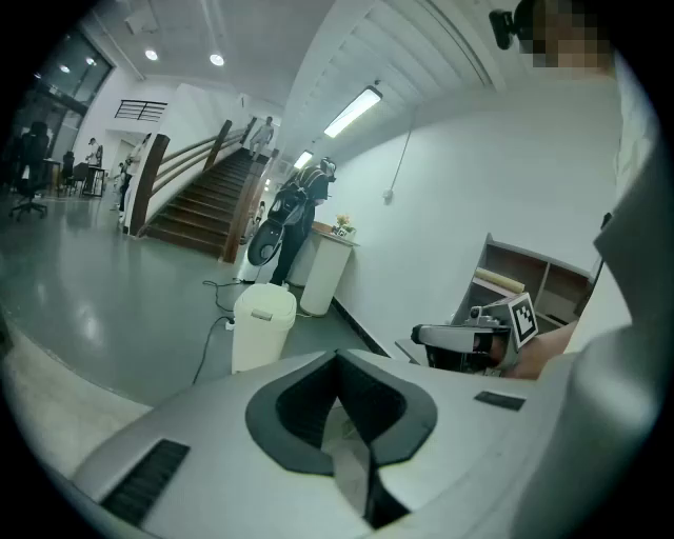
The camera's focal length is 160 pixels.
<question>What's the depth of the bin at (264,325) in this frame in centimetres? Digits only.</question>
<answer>48.9</answer>
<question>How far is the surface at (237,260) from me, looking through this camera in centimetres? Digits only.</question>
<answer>209.5</answer>
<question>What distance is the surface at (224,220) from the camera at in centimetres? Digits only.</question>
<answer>221.8</answer>
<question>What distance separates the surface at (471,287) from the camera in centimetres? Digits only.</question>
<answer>65.2</answer>
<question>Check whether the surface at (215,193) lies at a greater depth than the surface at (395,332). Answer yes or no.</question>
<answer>yes</answer>
